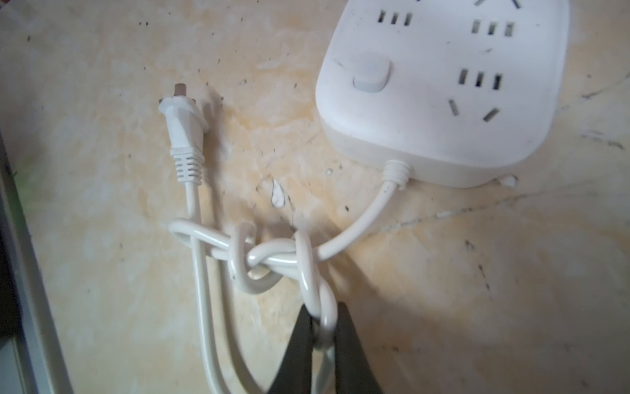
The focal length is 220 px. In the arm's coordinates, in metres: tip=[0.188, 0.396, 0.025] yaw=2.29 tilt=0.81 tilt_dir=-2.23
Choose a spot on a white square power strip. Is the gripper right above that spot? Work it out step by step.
White square power strip: pixel (443, 85)
Going straight down, the gripper lands at: (316, 318)
Gap right in the image: about 0.058 m
Gap up in the image: about 0.085 m
Image right, in the arm's axes = (cos(yaw), sin(yaw)) = (cos(2.29), sin(2.29)) = (-0.659, 0.752)
Image up, in the arm's axes = (-sin(yaw), cos(yaw)) = (-0.752, -0.659)
Move = gap right * image right + gap up * image up = 0.058 * (-0.659, 0.752) + 0.085 * (-0.752, -0.659) = (-0.102, -0.012) m
Target = tip + move = (0.188, 0.396) + (-0.102, -0.012) = (0.086, 0.384) m
Distance to move = sqrt((-0.102)^2 + (-0.012)^2) = 0.103 m
Lined up (within 0.02 m)? 0.103 >= 0.02, so no
